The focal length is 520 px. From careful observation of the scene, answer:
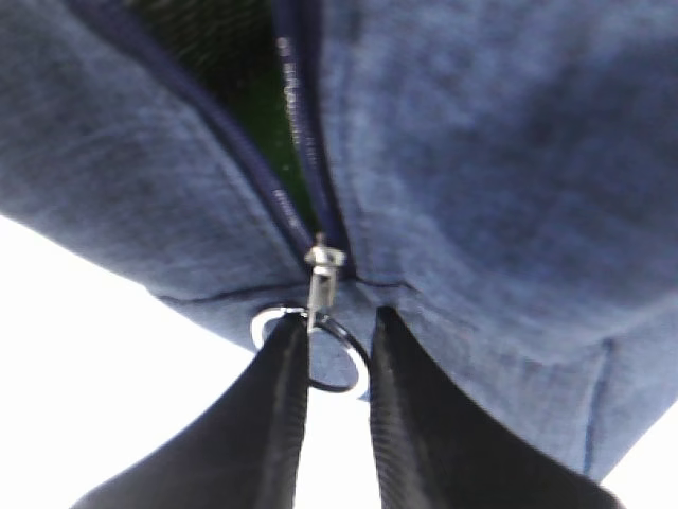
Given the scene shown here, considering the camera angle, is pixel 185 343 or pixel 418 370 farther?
pixel 185 343

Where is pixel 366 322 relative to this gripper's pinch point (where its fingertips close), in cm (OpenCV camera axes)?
(0.7, -0.4, 0.3)

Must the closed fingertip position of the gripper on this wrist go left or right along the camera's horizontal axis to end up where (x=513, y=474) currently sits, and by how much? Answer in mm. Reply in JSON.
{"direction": "right", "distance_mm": 21}

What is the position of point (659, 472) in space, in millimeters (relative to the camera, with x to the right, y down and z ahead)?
(96, 72, 158)

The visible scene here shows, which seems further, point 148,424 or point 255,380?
point 148,424

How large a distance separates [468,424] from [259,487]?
0.032 meters

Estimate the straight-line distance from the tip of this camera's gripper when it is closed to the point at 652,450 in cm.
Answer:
11.2

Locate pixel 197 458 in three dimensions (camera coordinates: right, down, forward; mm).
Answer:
(-18, 28, 65)

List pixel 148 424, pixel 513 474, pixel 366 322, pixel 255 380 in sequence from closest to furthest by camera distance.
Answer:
pixel 513 474
pixel 255 380
pixel 366 322
pixel 148 424

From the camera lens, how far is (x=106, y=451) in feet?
0.663

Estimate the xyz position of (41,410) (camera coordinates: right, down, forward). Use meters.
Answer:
(-0.123, 0.072, 0.214)

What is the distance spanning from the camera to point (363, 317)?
12.3 centimetres

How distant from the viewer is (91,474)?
0.200 m

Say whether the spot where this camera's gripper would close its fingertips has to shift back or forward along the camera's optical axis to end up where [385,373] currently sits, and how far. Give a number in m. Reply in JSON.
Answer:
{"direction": "back", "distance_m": 0.030}

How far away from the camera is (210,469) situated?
0.206 ft

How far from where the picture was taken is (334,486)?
17.8 centimetres

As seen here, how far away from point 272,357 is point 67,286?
0.181m

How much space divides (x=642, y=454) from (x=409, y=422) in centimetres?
12.6

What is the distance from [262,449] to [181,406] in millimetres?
149

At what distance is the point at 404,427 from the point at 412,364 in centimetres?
1.9

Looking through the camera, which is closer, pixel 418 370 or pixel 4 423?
pixel 418 370

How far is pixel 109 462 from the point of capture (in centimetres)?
20.0

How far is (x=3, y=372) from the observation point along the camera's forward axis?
0.227 metres

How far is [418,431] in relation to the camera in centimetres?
7.2

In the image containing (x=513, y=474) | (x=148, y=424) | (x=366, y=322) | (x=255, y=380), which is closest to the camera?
(x=513, y=474)

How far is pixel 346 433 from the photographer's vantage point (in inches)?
7.25

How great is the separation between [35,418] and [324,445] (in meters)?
0.123
